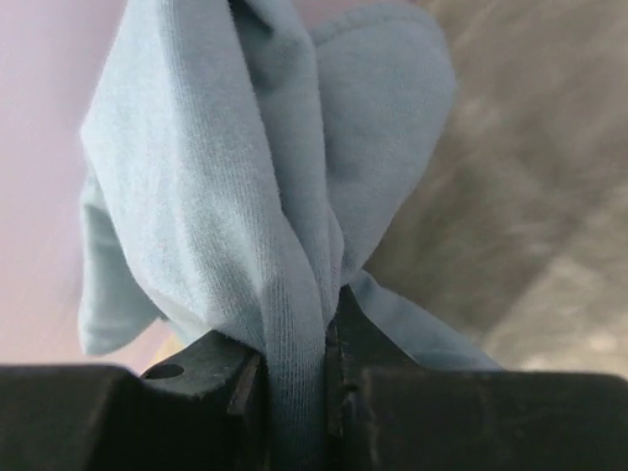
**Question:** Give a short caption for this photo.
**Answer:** Gripper holding bunched cloth

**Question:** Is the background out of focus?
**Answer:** Yes, it is blurry.

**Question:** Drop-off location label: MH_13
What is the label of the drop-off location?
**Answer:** MH_13

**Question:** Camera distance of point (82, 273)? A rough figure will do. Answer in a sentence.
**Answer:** The estimated depth of point (82, 273) from the camera is 264 millimeters.

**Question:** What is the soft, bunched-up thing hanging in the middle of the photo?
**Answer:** It is a piece of fabric, possibly a garment.

